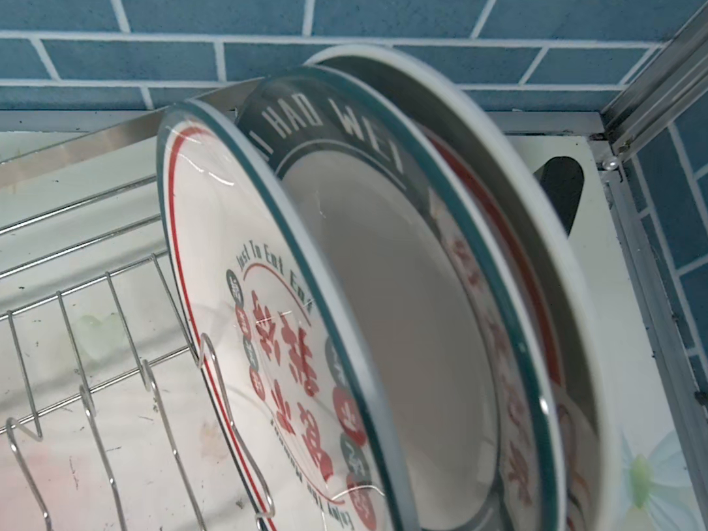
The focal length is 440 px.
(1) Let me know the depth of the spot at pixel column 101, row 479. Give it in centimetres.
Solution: Around 23.4 cm
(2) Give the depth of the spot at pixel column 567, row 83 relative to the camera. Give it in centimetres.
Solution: Around 42.6 cm
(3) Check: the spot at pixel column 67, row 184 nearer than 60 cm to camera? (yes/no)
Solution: Yes
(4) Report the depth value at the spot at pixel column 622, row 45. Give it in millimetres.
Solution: Around 396 mm
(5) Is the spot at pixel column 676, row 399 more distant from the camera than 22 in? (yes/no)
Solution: No
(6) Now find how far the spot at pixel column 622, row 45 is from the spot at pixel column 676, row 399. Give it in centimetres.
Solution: Around 26.2 cm
